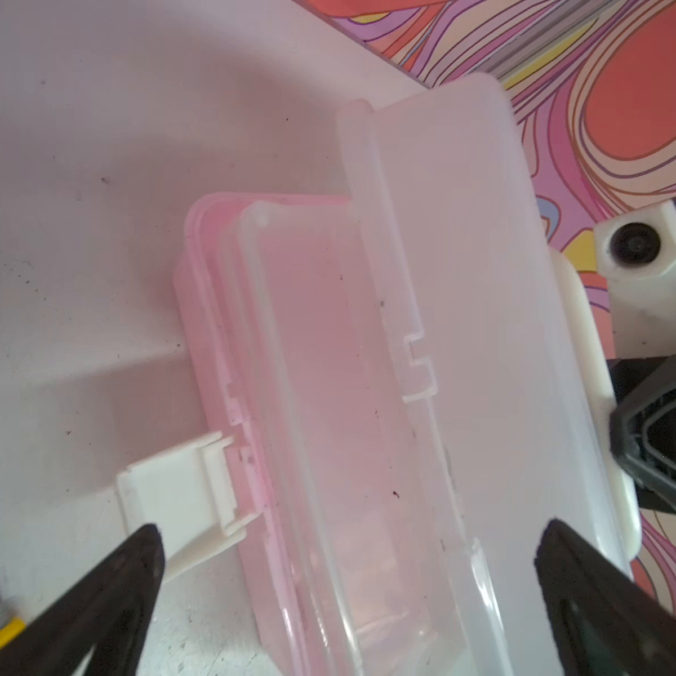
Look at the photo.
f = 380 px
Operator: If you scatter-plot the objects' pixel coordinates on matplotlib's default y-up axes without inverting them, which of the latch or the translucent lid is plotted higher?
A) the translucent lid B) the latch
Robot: B
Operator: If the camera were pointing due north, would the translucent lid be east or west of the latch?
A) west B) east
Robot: B
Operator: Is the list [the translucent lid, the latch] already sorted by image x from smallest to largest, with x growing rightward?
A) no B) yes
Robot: A
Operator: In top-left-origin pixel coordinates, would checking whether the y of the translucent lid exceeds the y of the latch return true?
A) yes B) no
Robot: B
